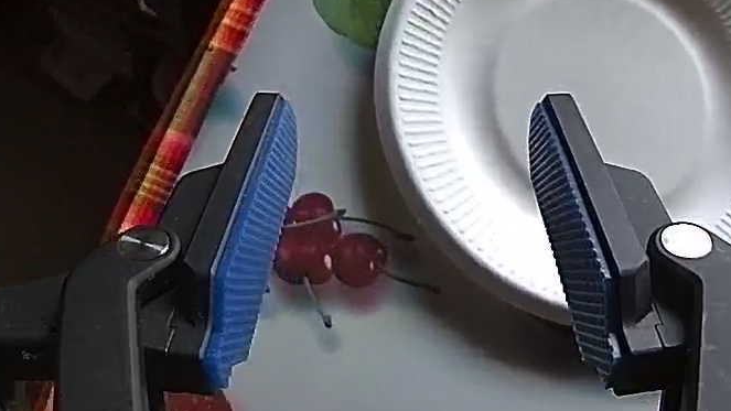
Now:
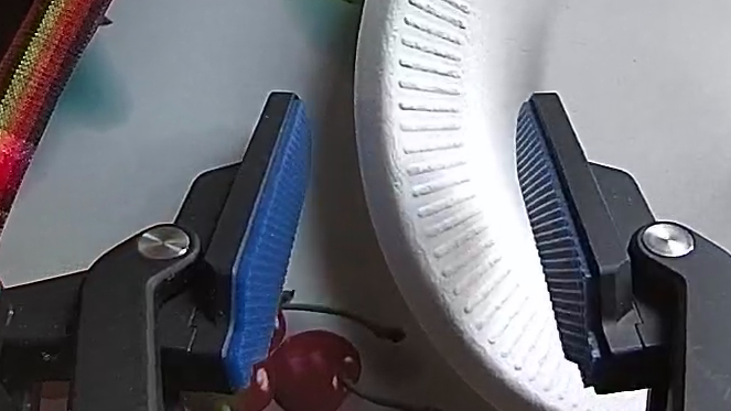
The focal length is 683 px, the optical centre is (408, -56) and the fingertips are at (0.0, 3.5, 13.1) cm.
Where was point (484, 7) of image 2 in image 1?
[452, 44]
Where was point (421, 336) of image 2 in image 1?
[428, 241]
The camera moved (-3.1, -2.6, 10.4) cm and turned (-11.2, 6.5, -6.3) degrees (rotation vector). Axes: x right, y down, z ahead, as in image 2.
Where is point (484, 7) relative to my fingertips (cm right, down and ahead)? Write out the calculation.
Match in image 1: (452, 44)
Lens distortion: small
With the camera's turn undone = (452, 44) rotated by (11.2, -6.5, 6.3) degrees = (370, -90)
Disparity in x = 370 - 484 = -114 px
Pixels from centre = 370 - 408 = -38 px
Depth = (focal length * move right - pixels from centre * move ahead) / disparity = (683 * (-3.1) - (-38) * 10.4) / (-114) = (-2117.3 - (-395.2)) / (-114) = -1722.1 / (-114) = 15.1 cm
Right of the camera = (x - centre x) * depth / focal length = (484 - 408) * 15.1 / 683 = 1.7 cm
Down from the camera = (y - centre y) * depth / focal length = (7 - (-56)) * 15.1 / 683 = 1.4 cm
Offset = (right, down, depth) - fingertips = (1.7, 1.4, 15.1) - (0.0, 3.5, 13.1) = (1.7, -2.1, 2.0) cm
Between the fingers? no
